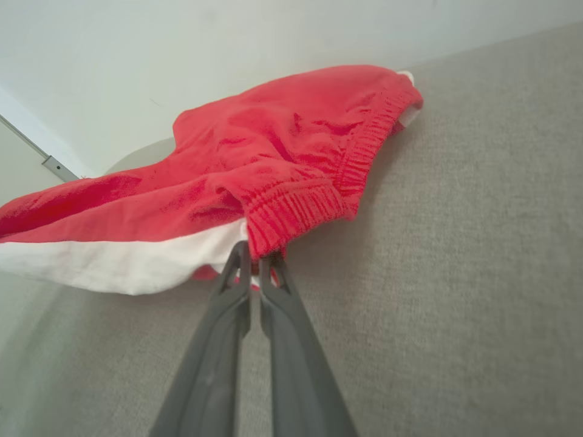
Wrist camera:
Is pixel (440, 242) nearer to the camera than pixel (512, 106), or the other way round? Pixel (440, 242) is closest.
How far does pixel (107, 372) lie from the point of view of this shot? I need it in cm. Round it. Maybe 15 cm.
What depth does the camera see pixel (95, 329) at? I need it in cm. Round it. Around 17 cm.
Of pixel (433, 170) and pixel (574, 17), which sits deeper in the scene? Looks like pixel (574, 17).
